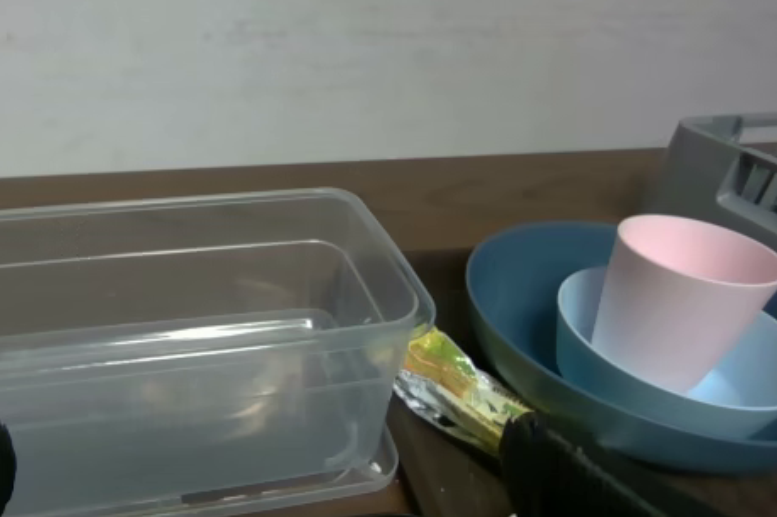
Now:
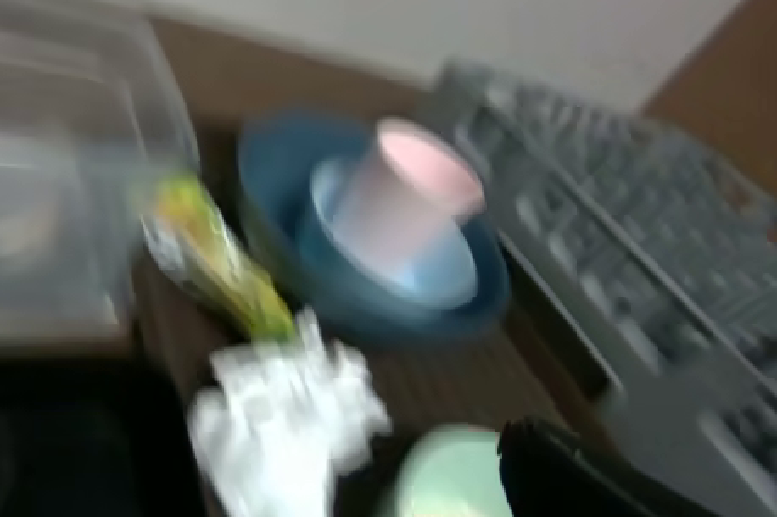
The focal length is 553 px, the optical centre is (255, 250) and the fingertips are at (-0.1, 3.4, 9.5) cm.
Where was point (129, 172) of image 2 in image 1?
[372, 338]
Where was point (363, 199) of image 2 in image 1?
[624, 305]
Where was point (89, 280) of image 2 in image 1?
[347, 444]
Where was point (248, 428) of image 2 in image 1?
out of view
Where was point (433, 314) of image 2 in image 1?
[763, 418]
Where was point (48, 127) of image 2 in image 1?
[276, 299]
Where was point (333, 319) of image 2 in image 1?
[628, 448]
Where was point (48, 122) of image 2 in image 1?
[275, 294]
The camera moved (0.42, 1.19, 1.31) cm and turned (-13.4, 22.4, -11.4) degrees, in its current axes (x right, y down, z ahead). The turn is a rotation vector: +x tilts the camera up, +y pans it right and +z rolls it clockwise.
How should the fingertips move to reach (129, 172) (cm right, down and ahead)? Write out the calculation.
In image 1: (372, 338)
Lens distortion: small
With the camera's turn undone = (372, 338) rotated by (13.4, -22.4, 11.4) degrees = (147, 206)
Disparity in y = 206 − 172 = 34 px
Pixels from centre = 206 − 250 = -44 px
Depth = (focal length × move down − pixels from centre × move ahead) ÷ disparity = (553 × 1.19 − (-44) × 1.31) ÷ 34 = (658.07 − (-57.64)) ÷ 34 = 715.71 ÷ 34 = 21.1 cm
Right of the camera = (x − centre x) × depth ÷ focal length = (129 − 255) × 21.1 ÷ 553 = -4.8 cm
Down from the camera = (y − centre y) × depth ÷ focal length = (172 − 250) × 21.1 ÷ 553 = -3.0 cm
Offset = (right, down, depth) − fingertips = (-4.8, -3.0, 21.1) − (-0.1, 3.4, 9.5) = (-4.7, -6.4, 11.6) cm
Between the fingers? no
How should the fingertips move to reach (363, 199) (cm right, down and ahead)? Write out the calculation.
In image 1: (624, 305)
Lens distortion: small, but there's too little parallax to triangulate reliably
Depth ≈ 34.0 cm
Right of the camera = (x − centre x) × depth ÷ focal length = (363 − 255) × 34.0 ÷ 553 = 6.6 cm
Down from the camera = (y − centre y) × depth ÷ focal length = (199 − 250) × 34.0 ÷ 553 = -3.1 cm
Offset = (right, down, depth) − fingertips = (6.6, -3.1, 34.0) − (-0.1, 3.4, 9.5) = (6.7, -6.5, 24.5) cm
Between the fingers? no
